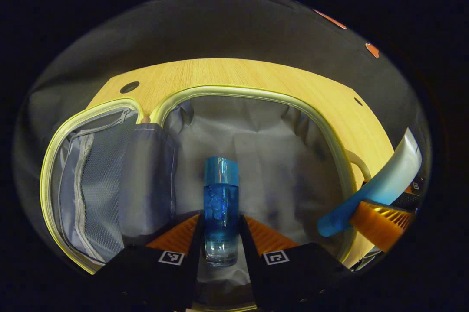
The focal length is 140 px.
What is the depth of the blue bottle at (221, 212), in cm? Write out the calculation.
True span ≈ 3.6 cm
Opposite edges: (203, 212), (239, 212)
Apparent span = 239 − 203 = 36 px
Depth = focal length × true span ÷ apparent span = 140 × 3.6 ÷ 36 = 14.0 cm
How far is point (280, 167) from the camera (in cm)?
18.3
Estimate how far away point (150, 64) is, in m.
0.307
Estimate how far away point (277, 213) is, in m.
0.153
